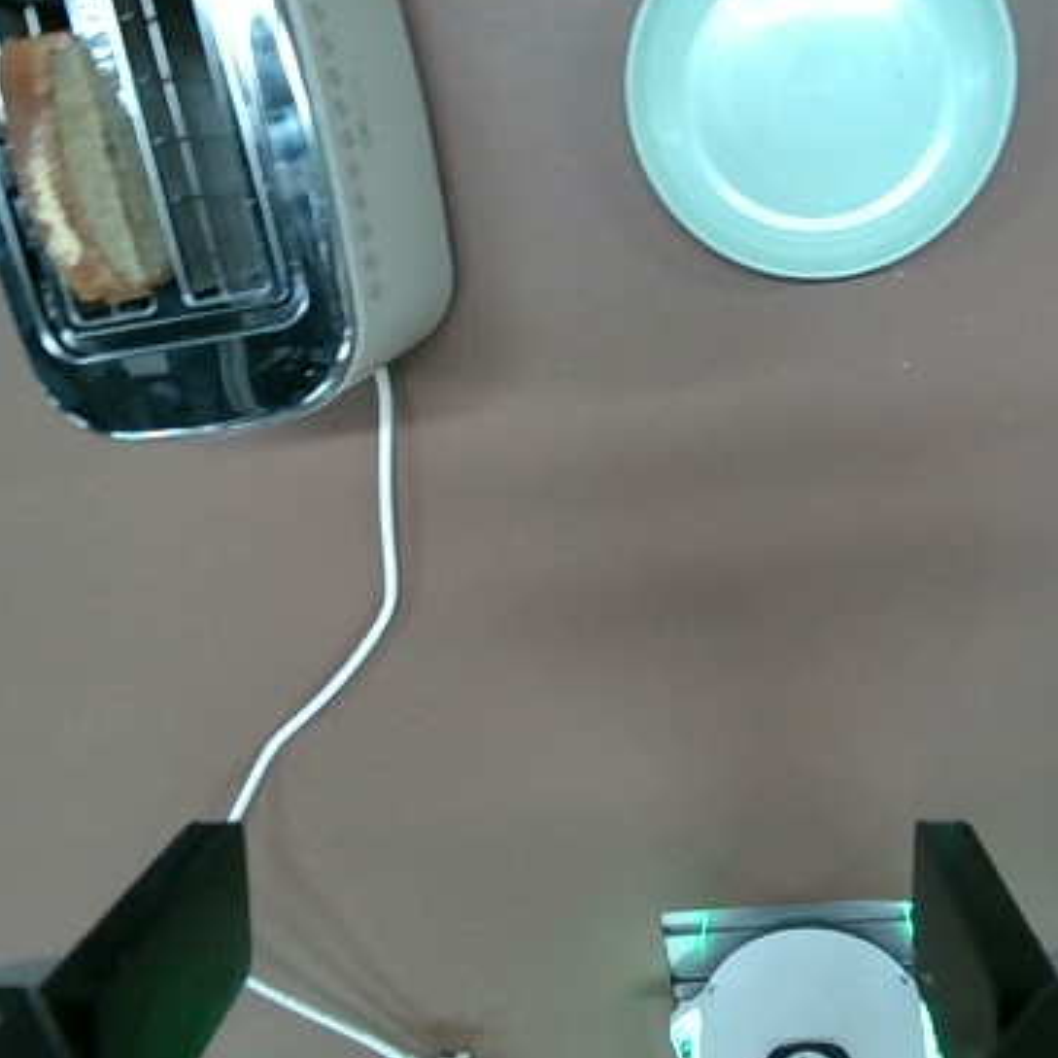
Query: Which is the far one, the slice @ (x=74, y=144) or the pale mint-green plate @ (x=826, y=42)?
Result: pale mint-green plate
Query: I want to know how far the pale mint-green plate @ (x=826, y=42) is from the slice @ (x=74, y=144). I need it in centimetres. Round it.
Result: 36
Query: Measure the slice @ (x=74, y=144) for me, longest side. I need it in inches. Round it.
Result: 4
